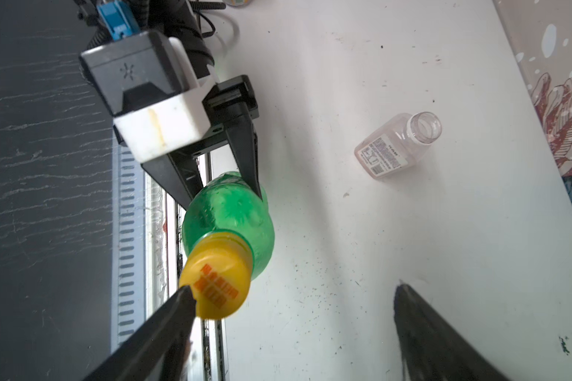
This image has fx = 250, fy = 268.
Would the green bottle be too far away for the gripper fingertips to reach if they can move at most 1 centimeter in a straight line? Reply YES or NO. YES
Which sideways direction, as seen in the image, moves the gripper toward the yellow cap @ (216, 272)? left
